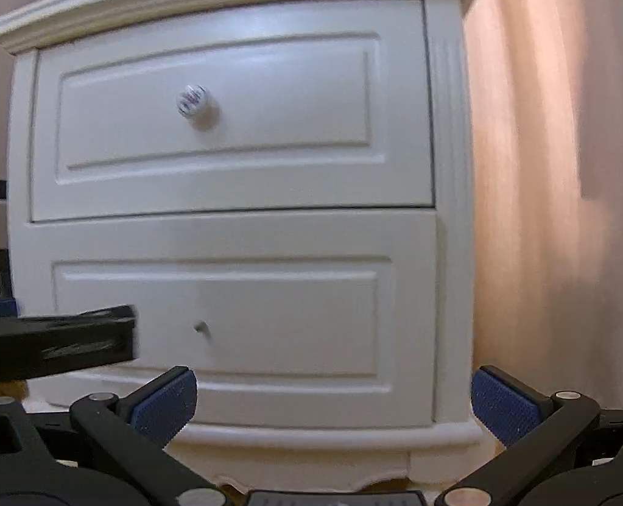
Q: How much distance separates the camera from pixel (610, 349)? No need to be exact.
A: The camera sees pixel (610, 349) at a depth of 744 millimetres.
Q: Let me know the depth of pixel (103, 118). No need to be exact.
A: In camera coordinates, pixel (103, 118) has a depth of 383 millimetres.
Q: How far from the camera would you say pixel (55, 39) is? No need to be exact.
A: Measured from the camera, pixel (55, 39) is 372 millimetres away.
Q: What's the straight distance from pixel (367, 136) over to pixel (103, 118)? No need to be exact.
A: The 3D distance between pixel (367, 136) and pixel (103, 118) comes to 245 millimetres.
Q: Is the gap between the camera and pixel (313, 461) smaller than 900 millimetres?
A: Yep
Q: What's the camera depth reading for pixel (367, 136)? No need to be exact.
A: Pixel (367, 136) has a depth from the camera of 361 millimetres.
